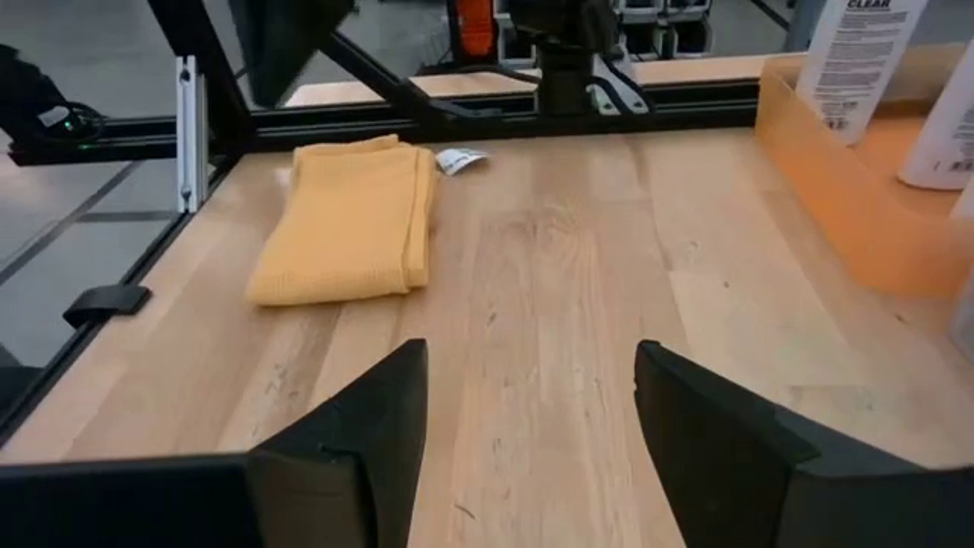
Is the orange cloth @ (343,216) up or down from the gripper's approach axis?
It's down.

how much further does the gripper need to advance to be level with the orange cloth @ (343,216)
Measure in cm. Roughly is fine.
About 29 centimeters along the axis.

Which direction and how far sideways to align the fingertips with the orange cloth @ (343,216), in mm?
129 millimeters left, roughly.

